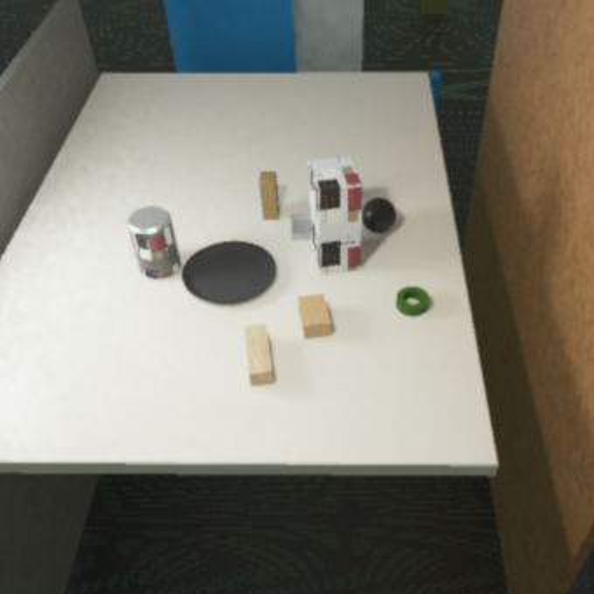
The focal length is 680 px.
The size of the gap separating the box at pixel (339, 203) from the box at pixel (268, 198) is 10.2 centimetres.
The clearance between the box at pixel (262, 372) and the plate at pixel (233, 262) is 7.6 centimetres.
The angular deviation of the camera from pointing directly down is 47°.
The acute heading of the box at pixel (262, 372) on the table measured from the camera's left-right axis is 83°.
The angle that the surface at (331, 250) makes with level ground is 90°.
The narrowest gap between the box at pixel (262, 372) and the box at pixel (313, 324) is 5.8 centimetres.
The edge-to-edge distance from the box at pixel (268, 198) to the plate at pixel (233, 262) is 8.7 centimetres.
